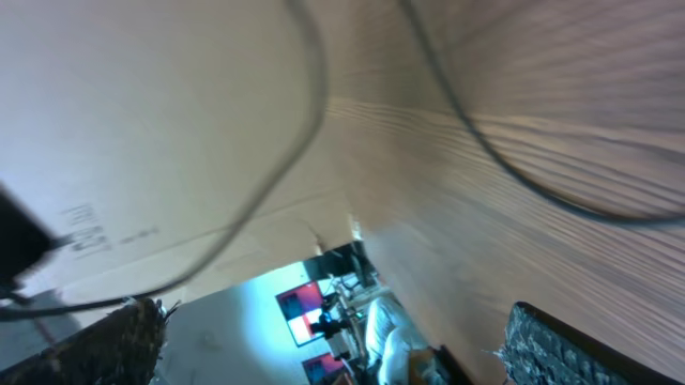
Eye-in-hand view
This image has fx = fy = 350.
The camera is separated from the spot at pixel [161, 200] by 78 cm.
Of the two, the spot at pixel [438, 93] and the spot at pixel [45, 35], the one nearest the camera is the spot at pixel [438, 93].
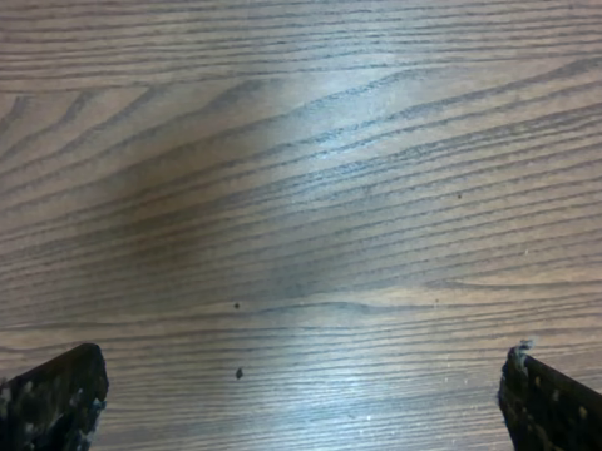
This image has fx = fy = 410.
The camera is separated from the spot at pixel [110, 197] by 22 cm.
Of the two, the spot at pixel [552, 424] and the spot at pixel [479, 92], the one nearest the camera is the spot at pixel [552, 424].
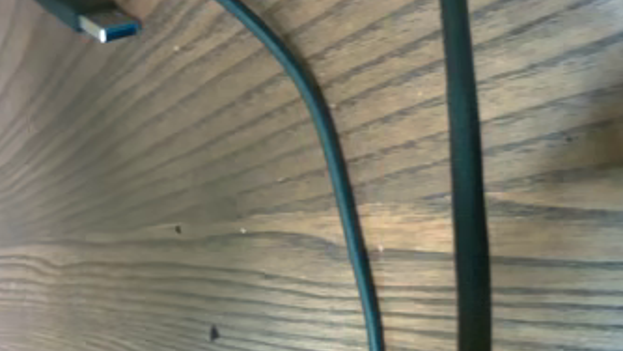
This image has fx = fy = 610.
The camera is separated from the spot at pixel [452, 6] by 12 cm.
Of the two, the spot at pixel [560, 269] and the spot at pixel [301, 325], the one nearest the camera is the spot at pixel [560, 269].
